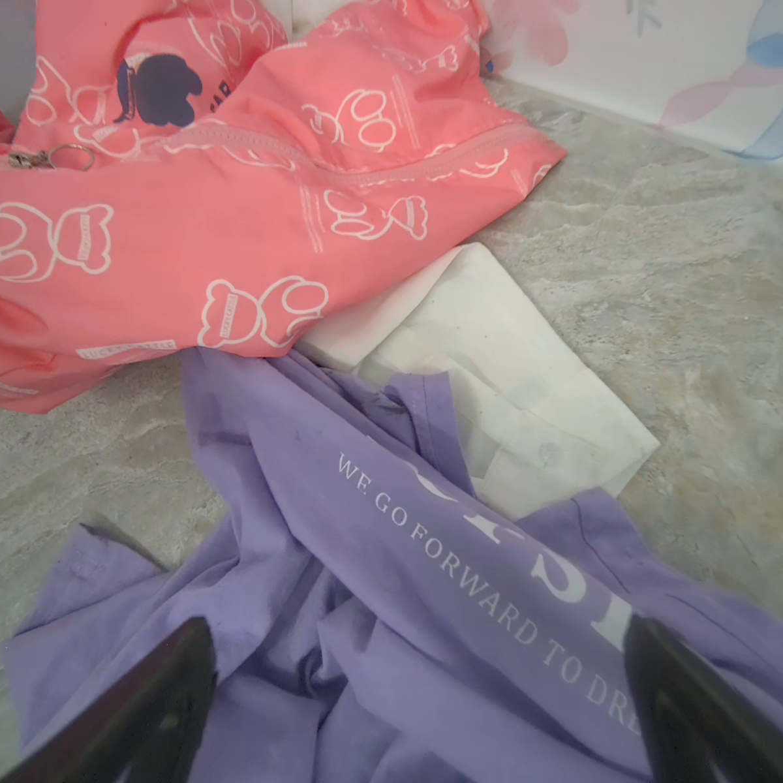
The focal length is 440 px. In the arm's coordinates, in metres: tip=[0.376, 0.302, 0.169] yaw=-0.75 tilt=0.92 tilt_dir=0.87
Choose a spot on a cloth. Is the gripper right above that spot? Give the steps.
Cloth: at (417, 629)
Where the gripper would land: (432, 628)
Gap right in the picture ≈ -0.006 m
Gap up in the picture ≈ 0.000 m
Picture right, in the arm's axes = (cos(yaw), sin(yaw)) = (cos(-0.75), sin(-0.75)) = (0.732, -0.682)
Picture up, in the arm's axes = (-sin(yaw), cos(yaw)) = (0.682, 0.732)
Move = gap right * picture right + gap up * picture up = -0.006 * (0.732, -0.682) + 0.000 * (0.682, 0.732) = (-0.004, 0.004) m
Target = tip + move = (0.376, 0.302) + (-0.004, 0.004) = (0.372, 0.306) m
Length of the move = sqrt((-0.004)^2 + 0.004^2) = 0.006 m
Lined up (within 0.02 m)? 0.006 < 0.02, so yes
